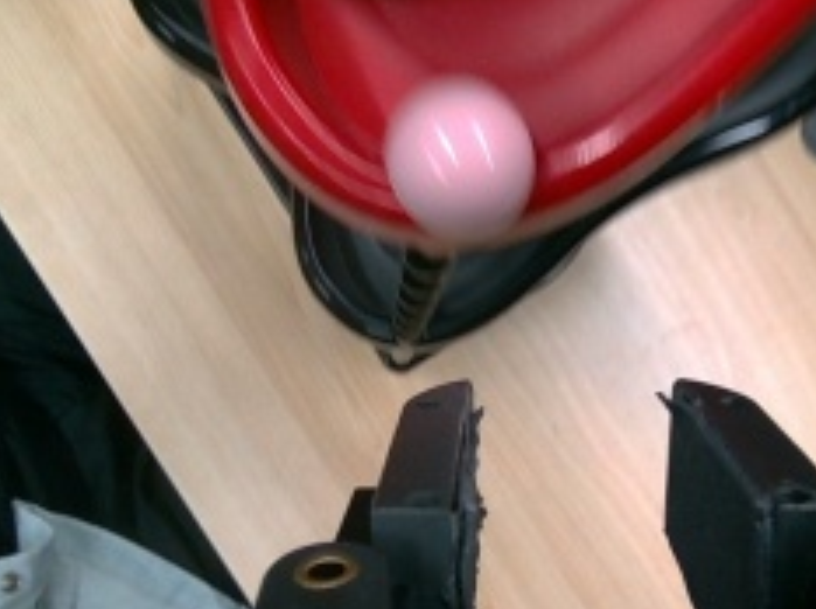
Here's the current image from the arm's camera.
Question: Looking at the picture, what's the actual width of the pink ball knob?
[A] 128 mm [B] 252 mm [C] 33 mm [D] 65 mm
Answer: C

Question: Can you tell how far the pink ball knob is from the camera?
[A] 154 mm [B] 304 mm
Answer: A

